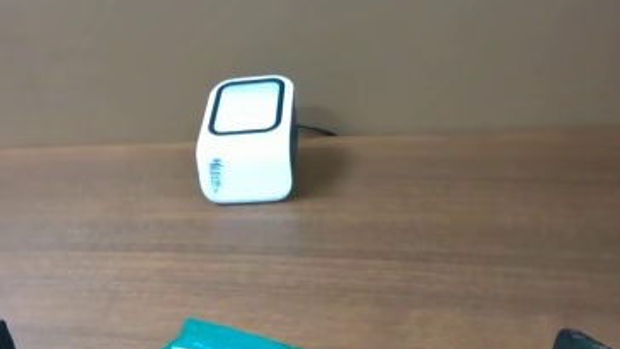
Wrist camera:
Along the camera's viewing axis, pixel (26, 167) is 67.2cm out.
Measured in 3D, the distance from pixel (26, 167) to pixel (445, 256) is 52.5cm.
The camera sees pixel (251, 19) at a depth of 59.7cm.
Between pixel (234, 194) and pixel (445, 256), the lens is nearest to pixel (445, 256).
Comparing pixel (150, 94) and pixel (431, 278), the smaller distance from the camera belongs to pixel (431, 278).
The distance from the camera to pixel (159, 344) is 36.9cm.
